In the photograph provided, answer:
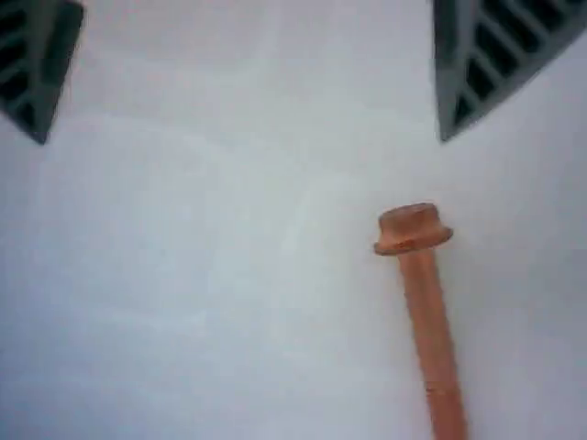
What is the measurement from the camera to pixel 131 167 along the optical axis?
235 mm

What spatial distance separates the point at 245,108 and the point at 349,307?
12.8 centimetres

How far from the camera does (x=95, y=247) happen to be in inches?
9.11

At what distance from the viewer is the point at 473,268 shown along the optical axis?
0.24 metres

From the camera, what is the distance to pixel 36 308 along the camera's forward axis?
8.99 inches

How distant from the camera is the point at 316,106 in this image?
241 mm

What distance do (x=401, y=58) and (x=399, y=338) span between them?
0.528ft

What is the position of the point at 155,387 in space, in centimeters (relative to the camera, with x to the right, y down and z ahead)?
(-7.0, 9.4, 22.9)

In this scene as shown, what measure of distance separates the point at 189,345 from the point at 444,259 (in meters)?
0.15

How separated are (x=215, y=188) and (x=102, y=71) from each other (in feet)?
0.30

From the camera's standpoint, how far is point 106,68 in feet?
0.77

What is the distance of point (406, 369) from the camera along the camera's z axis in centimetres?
23.5

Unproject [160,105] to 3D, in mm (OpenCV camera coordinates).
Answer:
(-70, -62, 237)

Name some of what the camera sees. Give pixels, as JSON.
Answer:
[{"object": "copper bolt", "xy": [417, 293]}]

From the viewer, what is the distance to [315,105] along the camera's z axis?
241mm
